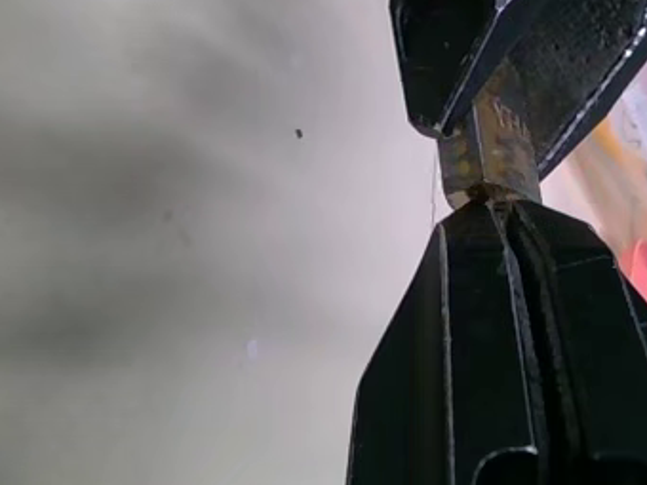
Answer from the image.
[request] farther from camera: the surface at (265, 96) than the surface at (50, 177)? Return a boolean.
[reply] true
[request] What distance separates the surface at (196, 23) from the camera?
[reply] 198 mm
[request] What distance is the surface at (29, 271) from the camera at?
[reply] 157 mm
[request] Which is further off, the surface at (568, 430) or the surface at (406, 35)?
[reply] the surface at (406, 35)
